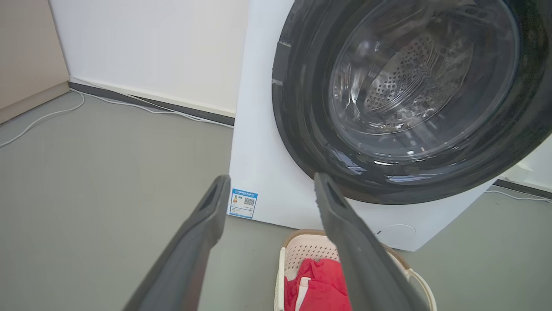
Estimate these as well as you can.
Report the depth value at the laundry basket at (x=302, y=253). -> 20.4 inches
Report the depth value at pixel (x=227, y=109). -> 41.3 inches
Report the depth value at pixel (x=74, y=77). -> 42.2 inches
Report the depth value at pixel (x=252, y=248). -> 24.0 inches
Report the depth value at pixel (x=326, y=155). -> 16.9 inches
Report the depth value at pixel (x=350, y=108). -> 15.8 inches
